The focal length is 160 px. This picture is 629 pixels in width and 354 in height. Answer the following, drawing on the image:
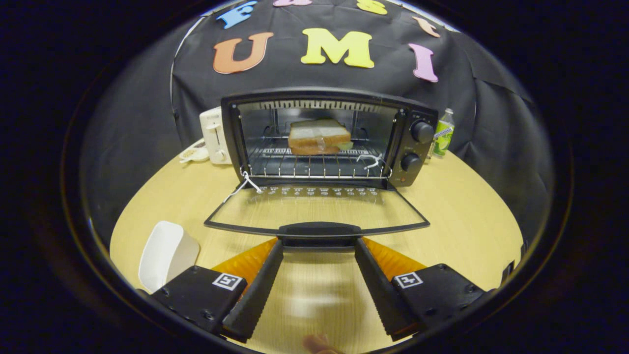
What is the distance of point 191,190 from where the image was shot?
27.0 centimetres

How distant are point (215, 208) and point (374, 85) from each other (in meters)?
0.828

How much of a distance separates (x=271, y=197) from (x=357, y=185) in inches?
6.12

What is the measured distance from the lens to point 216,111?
27.2 centimetres

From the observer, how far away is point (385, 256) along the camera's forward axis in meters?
0.103

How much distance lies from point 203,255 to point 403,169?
35.0 cm

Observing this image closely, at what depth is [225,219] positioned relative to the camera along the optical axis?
0.710 ft

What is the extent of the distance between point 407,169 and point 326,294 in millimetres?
244

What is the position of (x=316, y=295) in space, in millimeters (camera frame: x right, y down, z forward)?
(-3, 137, 132)

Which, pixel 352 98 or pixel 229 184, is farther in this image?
pixel 229 184

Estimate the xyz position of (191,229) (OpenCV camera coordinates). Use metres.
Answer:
(-0.204, 0.085, 0.189)

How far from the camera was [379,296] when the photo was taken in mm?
68

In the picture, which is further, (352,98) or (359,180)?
(359,180)

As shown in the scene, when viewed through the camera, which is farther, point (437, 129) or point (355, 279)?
point (437, 129)

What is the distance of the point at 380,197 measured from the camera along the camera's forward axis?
0.279 metres

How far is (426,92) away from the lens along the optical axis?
596 millimetres

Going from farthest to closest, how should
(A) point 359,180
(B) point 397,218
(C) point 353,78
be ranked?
(C) point 353,78
(A) point 359,180
(B) point 397,218

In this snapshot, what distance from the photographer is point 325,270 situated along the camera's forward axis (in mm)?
162

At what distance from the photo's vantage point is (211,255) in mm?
159

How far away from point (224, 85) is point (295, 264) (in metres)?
0.874

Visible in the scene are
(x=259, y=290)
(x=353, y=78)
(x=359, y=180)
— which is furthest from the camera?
(x=353, y=78)

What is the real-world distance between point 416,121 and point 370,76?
0.626 m

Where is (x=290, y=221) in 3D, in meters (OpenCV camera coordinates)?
(-0.042, 0.063, 0.225)
